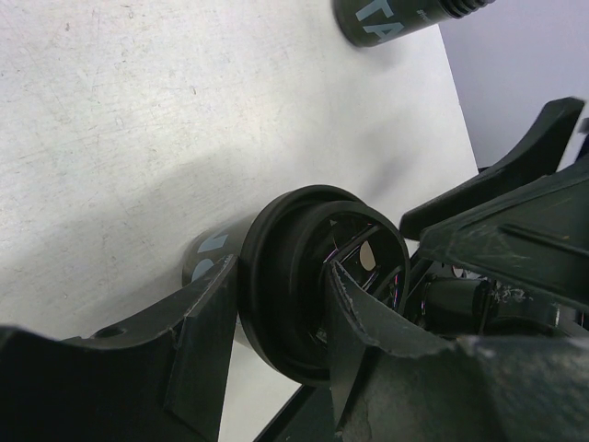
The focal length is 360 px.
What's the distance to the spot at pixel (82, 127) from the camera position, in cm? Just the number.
18.5
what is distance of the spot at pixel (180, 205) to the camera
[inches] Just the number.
8.6
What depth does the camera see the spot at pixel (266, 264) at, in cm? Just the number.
14.0
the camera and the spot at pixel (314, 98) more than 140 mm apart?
Yes.
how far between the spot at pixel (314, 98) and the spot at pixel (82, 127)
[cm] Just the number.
18.3
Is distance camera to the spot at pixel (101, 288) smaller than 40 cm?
Yes.
